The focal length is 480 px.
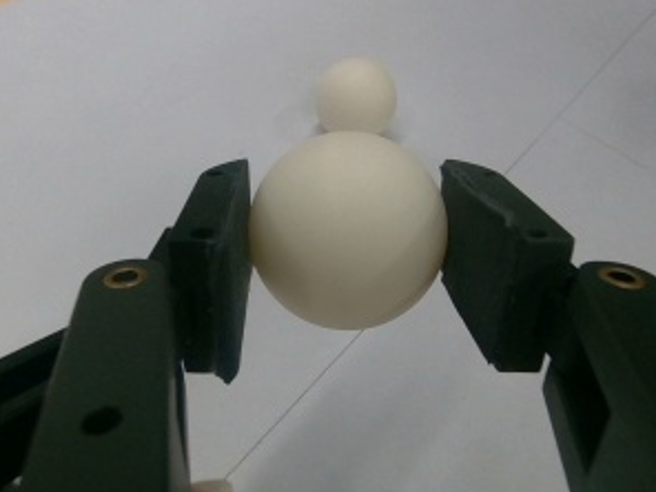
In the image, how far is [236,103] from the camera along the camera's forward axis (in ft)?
0.85

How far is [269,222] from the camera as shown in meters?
0.10

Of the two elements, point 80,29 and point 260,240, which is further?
point 80,29

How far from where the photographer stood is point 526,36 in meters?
0.31

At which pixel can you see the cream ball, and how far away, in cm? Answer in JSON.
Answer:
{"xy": [349, 231], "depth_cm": 9.8}

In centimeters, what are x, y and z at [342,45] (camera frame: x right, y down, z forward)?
(0.9, -12.2, 29.0)

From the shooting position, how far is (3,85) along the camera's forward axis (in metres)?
0.26

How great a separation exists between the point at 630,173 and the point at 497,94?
8.2 centimetres

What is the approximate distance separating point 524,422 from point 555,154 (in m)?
0.14

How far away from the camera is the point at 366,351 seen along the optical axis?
0.626ft

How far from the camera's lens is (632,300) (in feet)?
0.24

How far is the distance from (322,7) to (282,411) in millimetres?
254

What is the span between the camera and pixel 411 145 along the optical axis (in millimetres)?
251

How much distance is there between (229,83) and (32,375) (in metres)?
0.22

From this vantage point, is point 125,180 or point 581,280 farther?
point 125,180

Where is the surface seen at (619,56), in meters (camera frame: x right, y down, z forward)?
(0.183, -0.119, 0.305)

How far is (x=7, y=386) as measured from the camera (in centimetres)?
6.9

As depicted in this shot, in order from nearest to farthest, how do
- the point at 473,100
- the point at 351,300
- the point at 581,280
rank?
the point at 581,280, the point at 351,300, the point at 473,100
